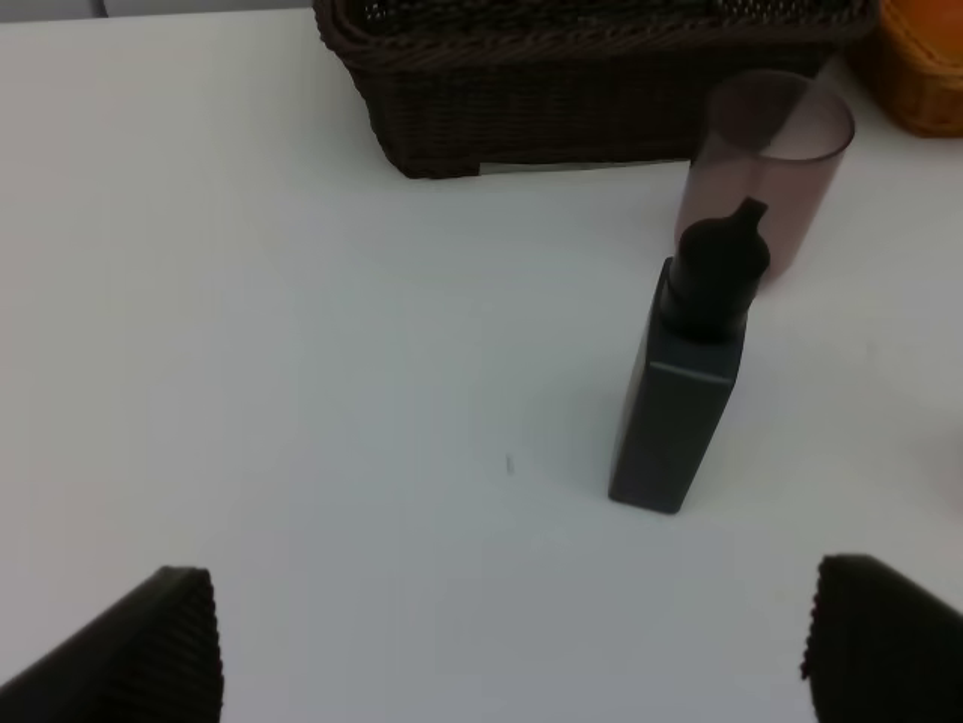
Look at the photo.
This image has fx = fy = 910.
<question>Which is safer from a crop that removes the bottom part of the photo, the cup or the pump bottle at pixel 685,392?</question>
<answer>the cup</answer>
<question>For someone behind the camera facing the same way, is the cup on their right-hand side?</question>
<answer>yes</answer>
